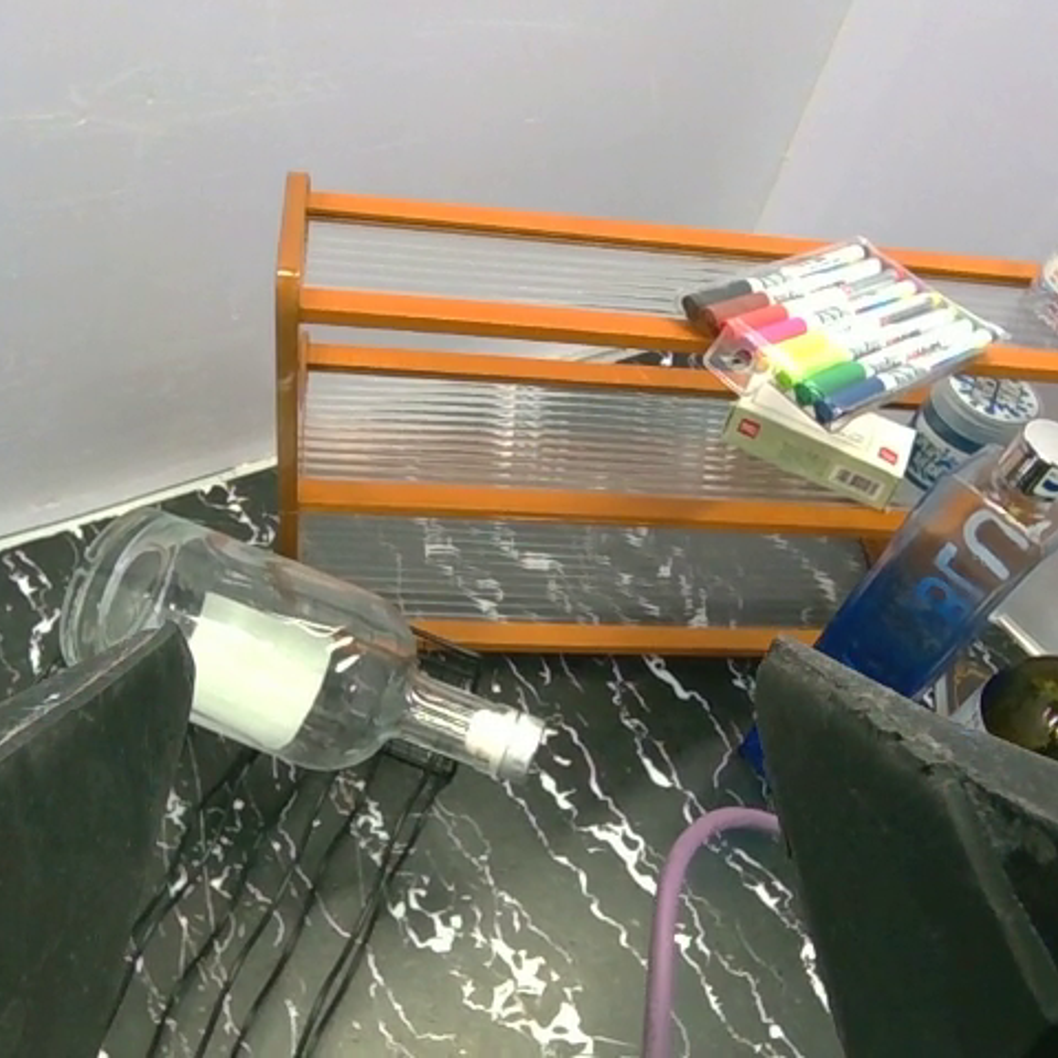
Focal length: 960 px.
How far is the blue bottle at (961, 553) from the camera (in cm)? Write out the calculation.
Physical size ≈ 6.0 cm
Opposite edges: (915, 510), (1006, 596)
Size in the image = √((1006 - 915)² + (596 - 510)²) = 125 px
Depth = focal length · physical size / size in the image = 960 · 6.0 / 125 = 46.1 cm
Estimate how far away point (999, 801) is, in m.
0.08
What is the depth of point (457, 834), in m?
0.59
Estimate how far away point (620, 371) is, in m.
0.65
